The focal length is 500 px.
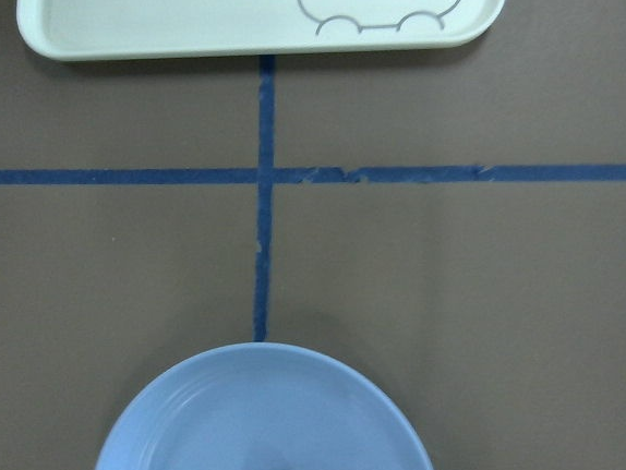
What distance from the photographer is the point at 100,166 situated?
1.141 feet

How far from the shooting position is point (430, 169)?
1.053 ft

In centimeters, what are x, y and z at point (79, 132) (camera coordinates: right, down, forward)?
(-16.2, -7.1, 35.1)

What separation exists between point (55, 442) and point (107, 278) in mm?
114

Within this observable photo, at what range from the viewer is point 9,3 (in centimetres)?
36.5

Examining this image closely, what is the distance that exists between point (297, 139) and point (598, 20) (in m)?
0.20

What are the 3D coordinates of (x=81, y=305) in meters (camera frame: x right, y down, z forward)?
(-0.156, 0.048, 0.343)

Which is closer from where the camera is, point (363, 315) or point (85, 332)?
point (363, 315)

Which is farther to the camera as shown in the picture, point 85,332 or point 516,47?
point 85,332

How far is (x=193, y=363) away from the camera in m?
0.31

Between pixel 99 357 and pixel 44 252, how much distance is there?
0.08 m

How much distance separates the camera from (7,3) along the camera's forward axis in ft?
1.20

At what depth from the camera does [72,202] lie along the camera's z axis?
34.9cm

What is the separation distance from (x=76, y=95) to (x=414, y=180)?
9.44 inches

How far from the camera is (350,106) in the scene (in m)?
0.33

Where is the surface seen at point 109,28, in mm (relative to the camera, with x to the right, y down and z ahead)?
(-141, -143, 351)

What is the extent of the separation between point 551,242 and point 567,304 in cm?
3.9

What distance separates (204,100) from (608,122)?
0.26 meters

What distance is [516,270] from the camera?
310mm

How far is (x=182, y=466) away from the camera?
32.4cm

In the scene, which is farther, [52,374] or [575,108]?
[52,374]
